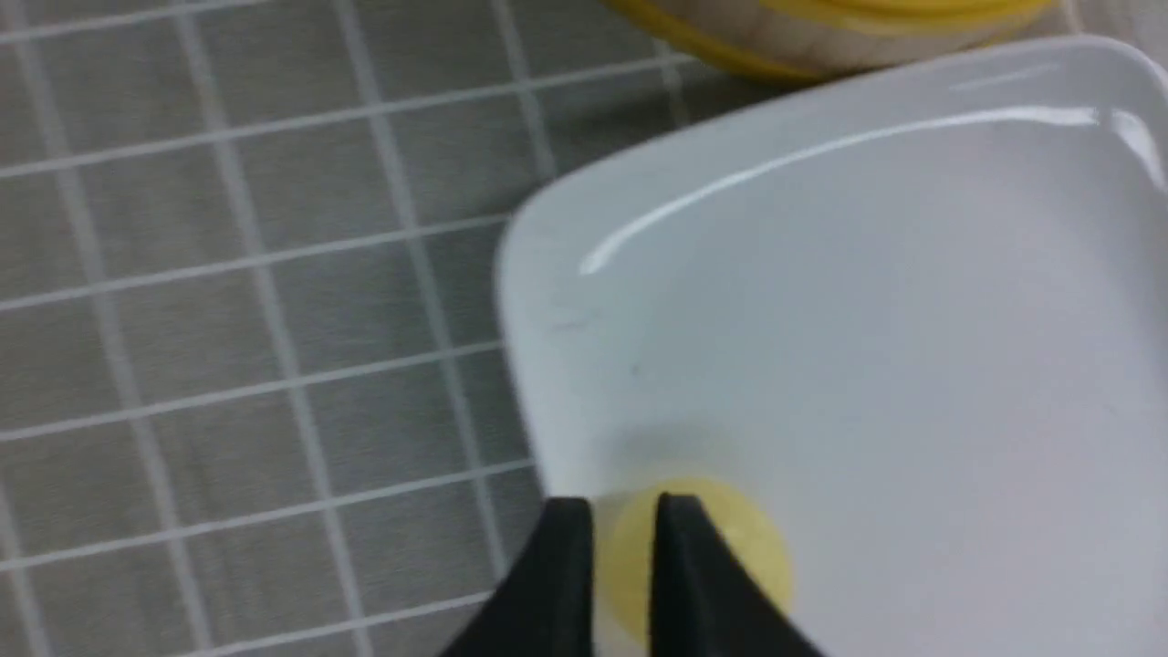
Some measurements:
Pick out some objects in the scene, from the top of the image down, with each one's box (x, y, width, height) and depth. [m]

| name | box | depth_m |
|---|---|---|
| yellow bowl | [607, 0, 444, 83] | 0.234 |
| white plastic tray | [499, 36, 669, 621] | 0.270 |
| yellow round object | [597, 477, 196, 165] | 0.243 |

